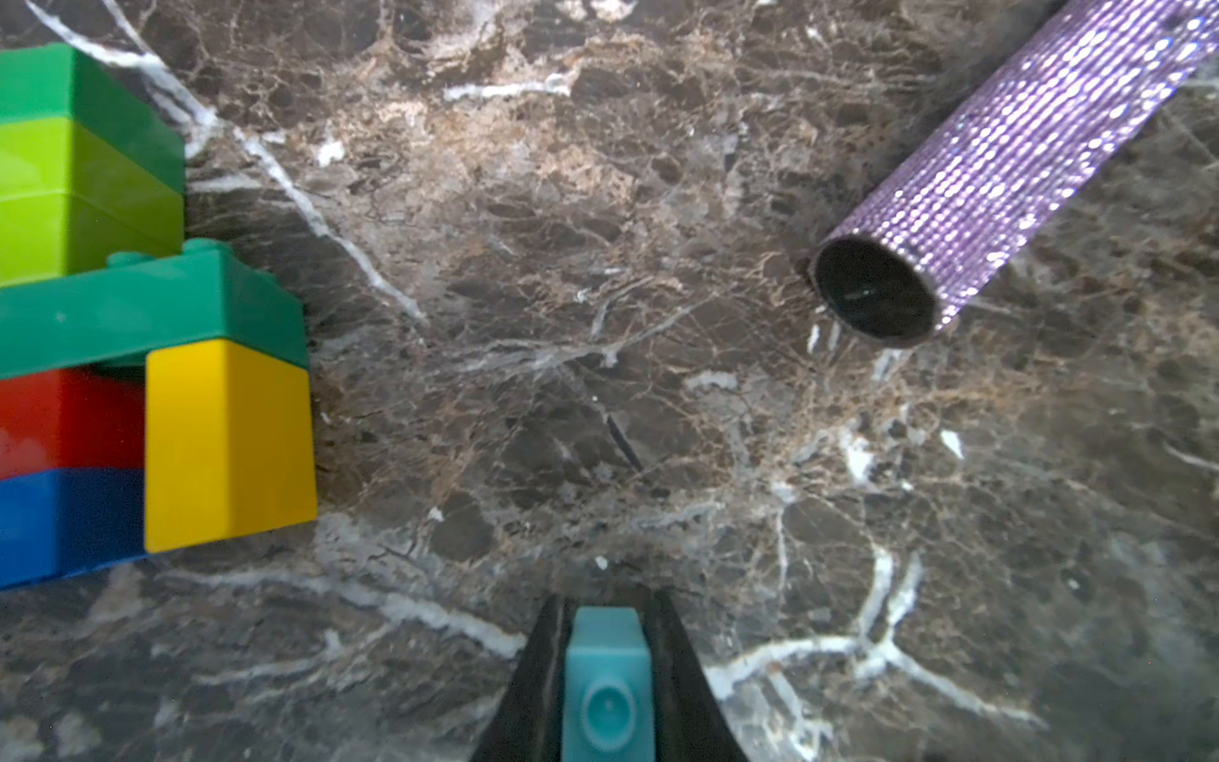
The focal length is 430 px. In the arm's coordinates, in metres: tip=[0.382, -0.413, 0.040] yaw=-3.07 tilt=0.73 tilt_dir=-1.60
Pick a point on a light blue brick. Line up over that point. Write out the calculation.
Light blue brick: pixel (606, 687)
Spot straight below the gripper: (599, 611)
Error right in the picture ≈ 0.000 m
Error up in the picture ≈ -0.006 m
Picture right, in the arm's axes = (cos(yaw), sin(yaw)) = (cos(-3.07), sin(-3.07)) = (-0.997, -0.072)
Picture up, in the arm's axes = (-sin(yaw), cos(yaw)) = (0.072, -0.997)
Move = error right * picture right + error up * picture up = 0.000 * (-0.997, -0.072) + (-0.006) * (0.072, -0.997) = (0.000, 0.006) m
Goal = tip + move = (0.382, -0.413) + (0.000, 0.006) = (0.382, -0.407) m
Distance to move = sqrt(0.000^2 + 0.006^2) = 0.006 m
Lined up already (within 0.02 m)? 0.006 < 0.02, so yes
